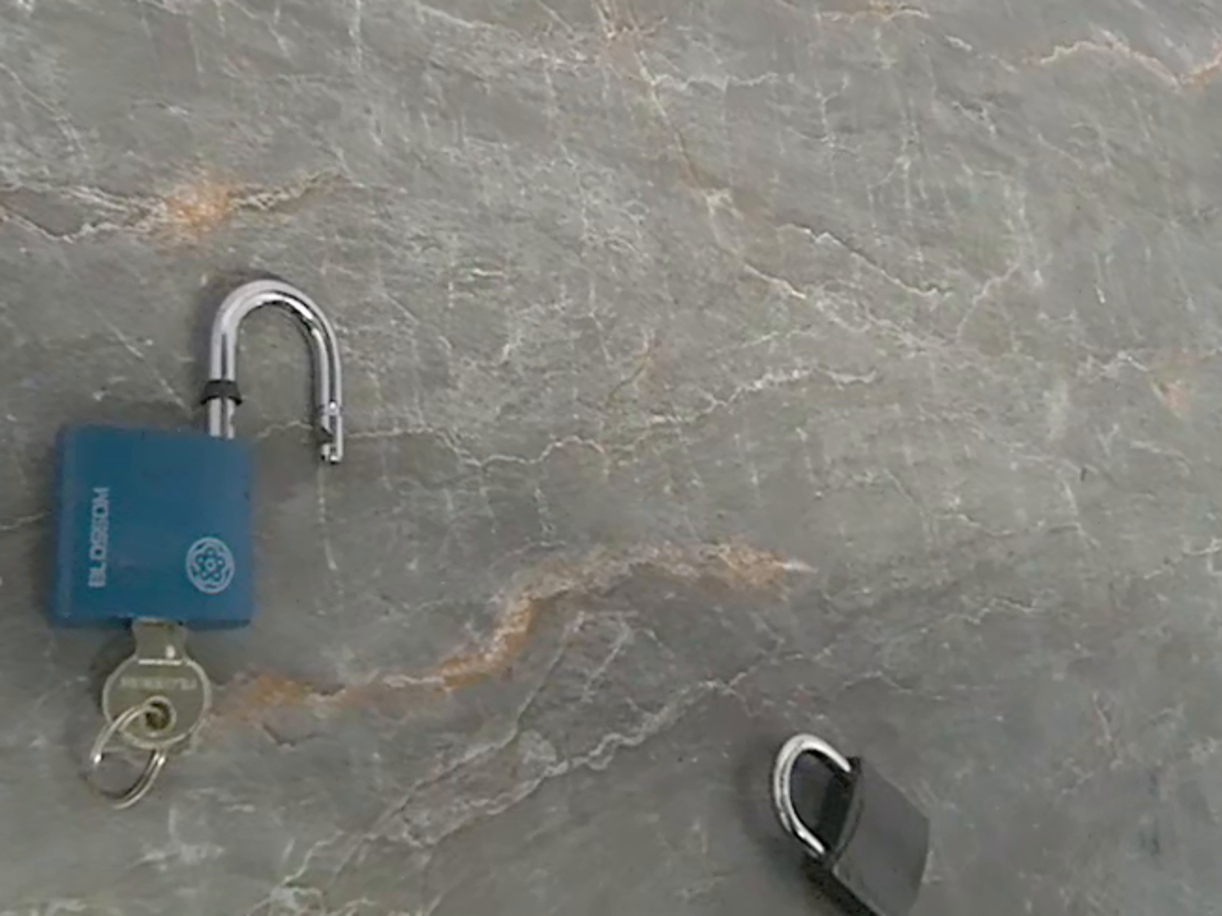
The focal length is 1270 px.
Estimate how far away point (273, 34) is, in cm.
30.0
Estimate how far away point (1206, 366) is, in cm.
50.6
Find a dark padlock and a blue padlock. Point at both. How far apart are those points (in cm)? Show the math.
Dark padlock: at (841, 806), depth ≈ 32.5 cm
Blue padlock: at (152, 492), depth ≈ 24.1 cm
Gap in the image plane ≈ 17.1 cm
Depth gap = 32.5 − 24.1 = 8.4 cm
Distance = √(gap in the image plane² + depth gap²) = √(17.1² + 8.4²) = 19.1 cm
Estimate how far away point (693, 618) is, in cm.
32.5
